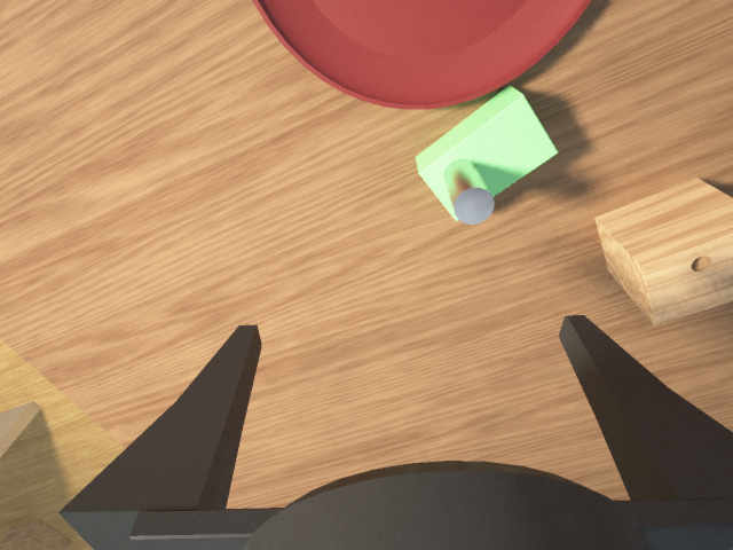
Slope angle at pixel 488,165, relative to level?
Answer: 0°
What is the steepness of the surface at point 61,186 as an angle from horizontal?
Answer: 0°
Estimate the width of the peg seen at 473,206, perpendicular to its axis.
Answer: 2 cm
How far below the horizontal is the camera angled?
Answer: 58°
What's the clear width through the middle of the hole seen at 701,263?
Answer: 1 cm
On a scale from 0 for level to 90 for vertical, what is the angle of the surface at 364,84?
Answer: 27°
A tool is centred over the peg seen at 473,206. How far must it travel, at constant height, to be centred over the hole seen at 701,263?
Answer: 13 cm
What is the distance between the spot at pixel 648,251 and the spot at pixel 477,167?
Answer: 10 cm
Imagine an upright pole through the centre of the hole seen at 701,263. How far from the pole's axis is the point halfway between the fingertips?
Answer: 16 cm
